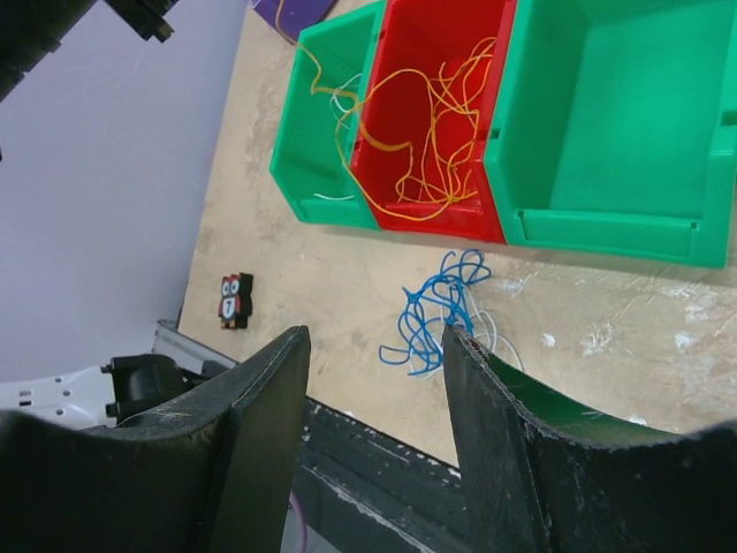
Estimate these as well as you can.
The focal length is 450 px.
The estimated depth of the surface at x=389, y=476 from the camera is 0.373 meters.
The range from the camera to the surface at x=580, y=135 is 0.307 meters.
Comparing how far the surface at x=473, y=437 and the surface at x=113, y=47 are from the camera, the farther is the surface at x=113, y=47.
